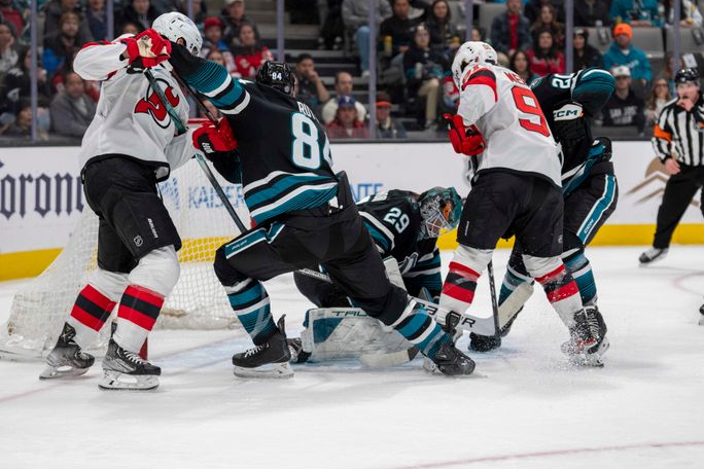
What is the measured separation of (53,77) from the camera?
14.4 m

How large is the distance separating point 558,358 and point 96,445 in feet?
9.38

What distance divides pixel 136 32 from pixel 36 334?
6.60 m

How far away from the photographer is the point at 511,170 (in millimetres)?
8046

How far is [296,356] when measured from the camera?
8.54 meters

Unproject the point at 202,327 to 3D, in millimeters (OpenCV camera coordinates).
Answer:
(-625, 389, 10126)

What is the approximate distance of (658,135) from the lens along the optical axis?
14.3 metres

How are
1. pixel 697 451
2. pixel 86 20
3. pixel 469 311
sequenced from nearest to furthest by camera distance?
1. pixel 697 451
2. pixel 469 311
3. pixel 86 20

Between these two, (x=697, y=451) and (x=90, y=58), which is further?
(x=90, y=58)

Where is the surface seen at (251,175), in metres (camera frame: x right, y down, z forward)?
(-0.31, -0.18, 7.51)

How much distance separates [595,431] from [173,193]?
4.86m

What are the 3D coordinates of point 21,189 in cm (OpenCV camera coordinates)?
(-181, -24, 1324)

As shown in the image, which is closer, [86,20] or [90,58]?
[90,58]

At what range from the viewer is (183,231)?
10844mm

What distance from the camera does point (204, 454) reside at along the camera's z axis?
601cm

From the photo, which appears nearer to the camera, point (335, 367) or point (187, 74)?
point (187, 74)

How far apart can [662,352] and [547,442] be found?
2.89 metres

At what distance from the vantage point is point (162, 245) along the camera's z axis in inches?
298

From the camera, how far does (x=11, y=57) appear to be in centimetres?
1406

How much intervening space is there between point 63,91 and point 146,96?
6.71 meters

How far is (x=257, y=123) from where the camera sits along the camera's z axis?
291 inches

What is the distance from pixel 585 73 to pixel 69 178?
5.72 m

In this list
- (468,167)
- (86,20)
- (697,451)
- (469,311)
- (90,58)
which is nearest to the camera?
(697,451)
